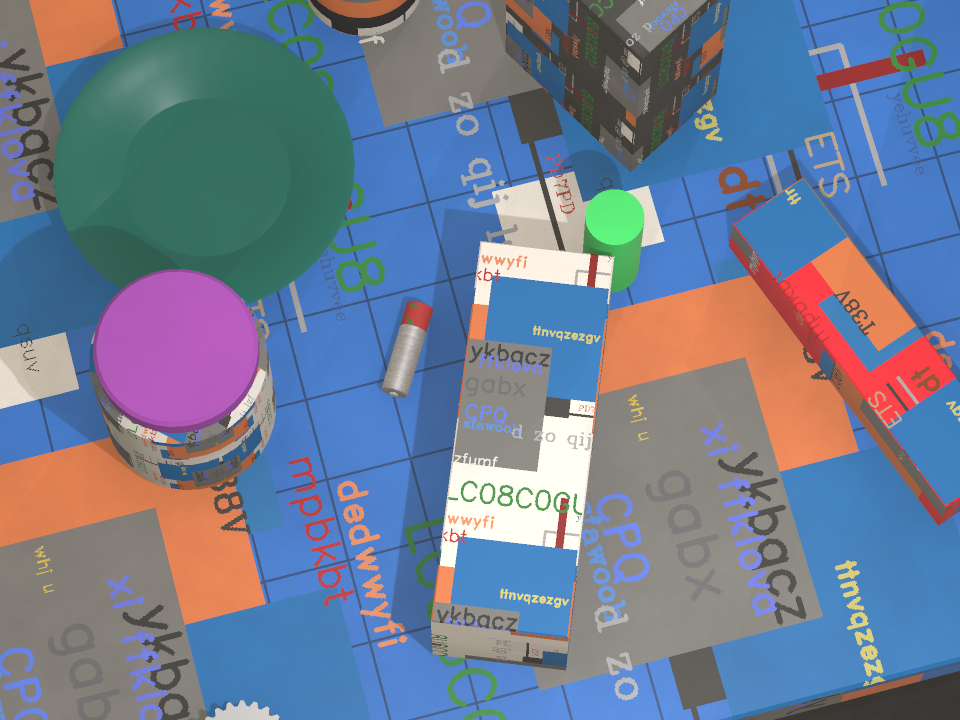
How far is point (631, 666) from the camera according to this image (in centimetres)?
201.1

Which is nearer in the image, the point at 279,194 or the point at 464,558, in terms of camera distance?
the point at 464,558

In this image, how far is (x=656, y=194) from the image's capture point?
82.20 inches

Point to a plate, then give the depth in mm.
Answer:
(205,162), 2089 mm

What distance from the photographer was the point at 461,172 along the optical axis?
6.863 ft

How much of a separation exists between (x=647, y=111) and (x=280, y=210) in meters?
0.21

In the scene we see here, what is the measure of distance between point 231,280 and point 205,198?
0.171 ft

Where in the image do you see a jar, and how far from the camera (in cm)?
(183, 379), 194.0 cm

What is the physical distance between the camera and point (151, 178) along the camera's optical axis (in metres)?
2.09

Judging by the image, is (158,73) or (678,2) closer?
(678,2)

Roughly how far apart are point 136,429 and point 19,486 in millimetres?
117

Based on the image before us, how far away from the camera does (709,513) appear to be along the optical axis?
2035 millimetres

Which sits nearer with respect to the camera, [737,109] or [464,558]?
[464,558]

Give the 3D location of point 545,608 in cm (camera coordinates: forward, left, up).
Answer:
(194.5, -3.3, -12.4)

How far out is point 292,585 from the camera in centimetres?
202.4

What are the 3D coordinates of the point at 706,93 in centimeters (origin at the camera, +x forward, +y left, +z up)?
(208.7, -12.1, 14.2)

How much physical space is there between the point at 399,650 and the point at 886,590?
25.4cm

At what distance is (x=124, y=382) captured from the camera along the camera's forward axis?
76.36 inches

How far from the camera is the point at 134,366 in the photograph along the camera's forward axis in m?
1.94
